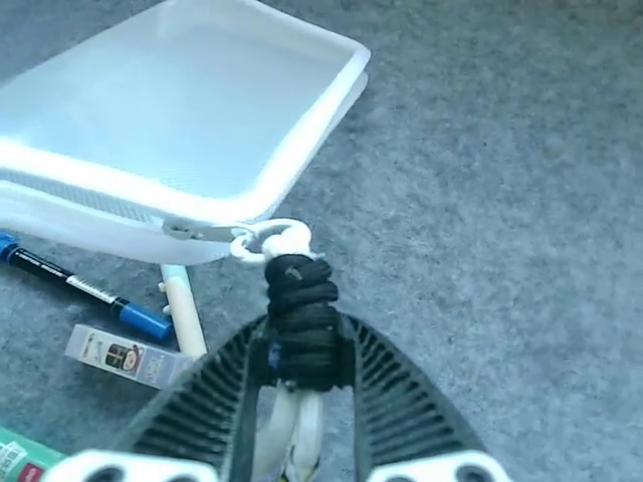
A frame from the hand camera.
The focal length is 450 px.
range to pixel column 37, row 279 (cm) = 24.5
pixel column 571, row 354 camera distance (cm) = 23.3
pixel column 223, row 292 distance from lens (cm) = 24.4
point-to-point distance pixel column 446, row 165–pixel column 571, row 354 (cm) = 12.8
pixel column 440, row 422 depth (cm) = 8.5
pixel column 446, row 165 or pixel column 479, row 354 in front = pixel column 479, row 354
